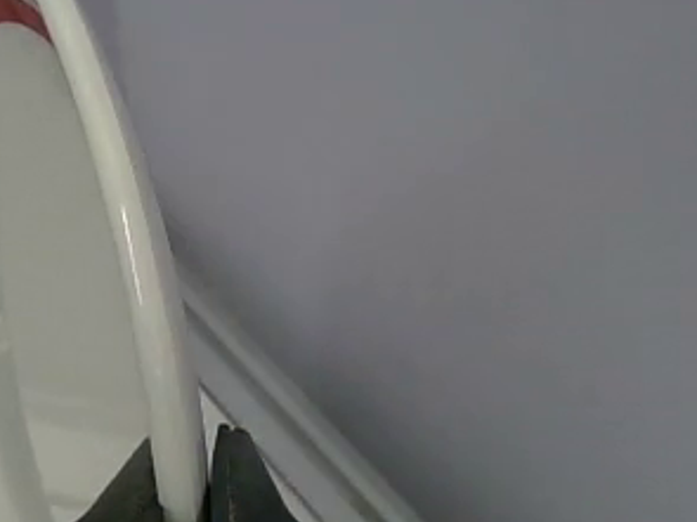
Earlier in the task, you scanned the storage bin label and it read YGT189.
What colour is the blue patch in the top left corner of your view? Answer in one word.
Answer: Red
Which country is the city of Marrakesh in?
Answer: Morocco
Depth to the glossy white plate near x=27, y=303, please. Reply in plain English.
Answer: Close to 20.4 cm.
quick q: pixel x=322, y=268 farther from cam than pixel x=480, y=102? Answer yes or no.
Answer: yes
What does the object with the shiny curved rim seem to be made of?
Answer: It seems to be made of glazed ceramic or a similar glossy material.
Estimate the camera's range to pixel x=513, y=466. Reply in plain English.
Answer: That's 46.6 cm.
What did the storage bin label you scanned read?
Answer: The storage bin label read YGT189.
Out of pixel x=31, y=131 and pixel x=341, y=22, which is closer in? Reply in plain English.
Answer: Pretty sure it's pixel x=31, y=131.
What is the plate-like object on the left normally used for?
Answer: Serving food
